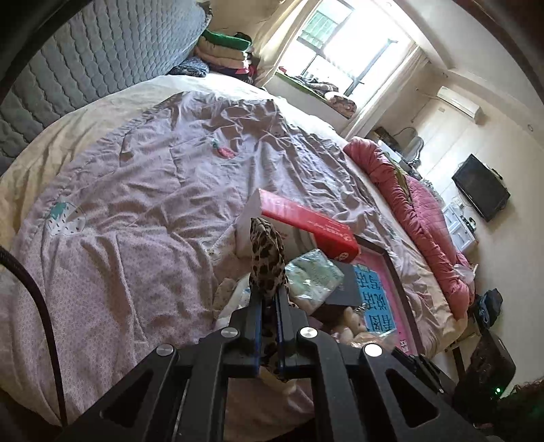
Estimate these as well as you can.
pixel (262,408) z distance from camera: 0.163 m
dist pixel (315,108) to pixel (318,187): 2.737 m
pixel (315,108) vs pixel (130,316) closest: pixel (130,316)
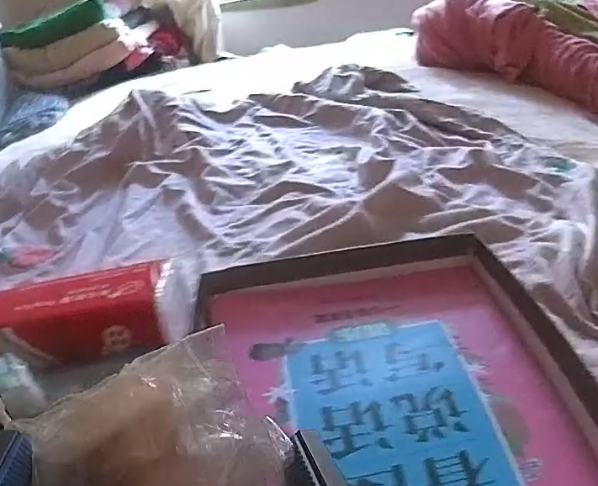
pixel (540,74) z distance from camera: 0.948 m
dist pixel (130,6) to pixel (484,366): 2.531 m
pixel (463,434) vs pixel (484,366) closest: pixel (463,434)
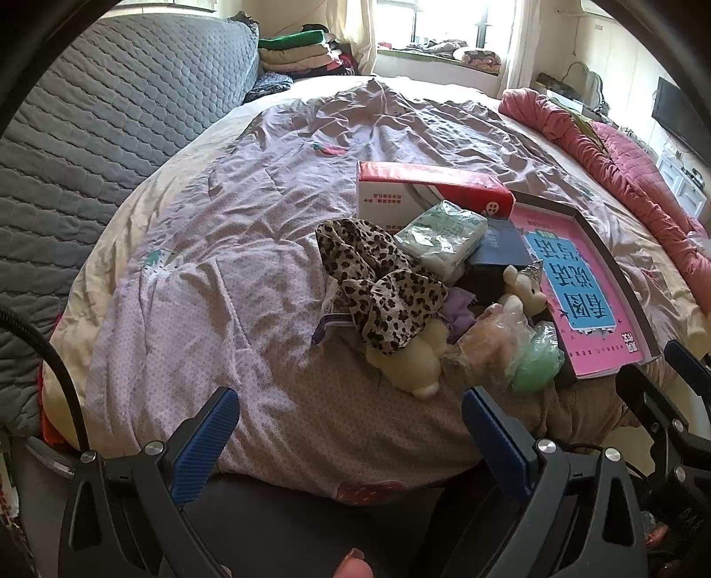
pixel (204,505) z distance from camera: 0.143 m
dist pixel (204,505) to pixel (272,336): 0.157 m
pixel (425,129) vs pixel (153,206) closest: pixel (153,206)
